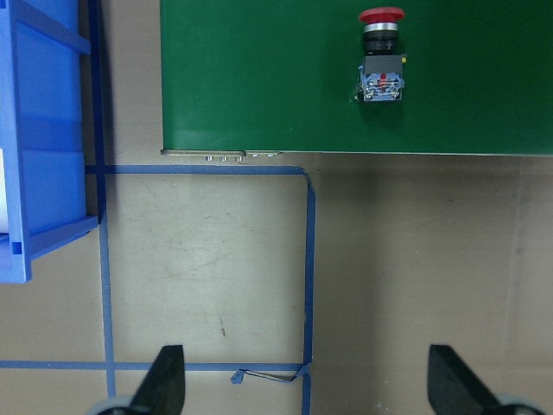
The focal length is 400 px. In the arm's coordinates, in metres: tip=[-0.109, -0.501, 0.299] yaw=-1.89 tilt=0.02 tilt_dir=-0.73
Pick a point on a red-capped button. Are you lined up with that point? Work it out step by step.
Red-capped button: at (378, 15)
Where the gripper would land: (289, 234)
Offset right in the image ≈ 0.076 m
Offset up in the image ≈ 0.203 m
Image right, in the arm's axes = (cos(yaw), sin(yaw)) = (cos(-1.89), sin(-1.89)) = (-0.314, -0.949)
Image up, in the arm's axes = (-sin(yaw), cos(yaw)) = (0.949, -0.314)
Move = offset right * image right + offset up * image up = 0.076 * (-0.314, -0.949) + 0.203 * (0.949, -0.314) = (0.169, -0.136) m
Goal = tip + move = (-0.109, -0.501) + (0.169, -0.136) = (0.060, -0.637) m
Length of the move = sqrt(0.169^2 + (-0.136)^2) = 0.217 m
Lined up (within 0.02 m)? 0.217 >= 0.02, so no
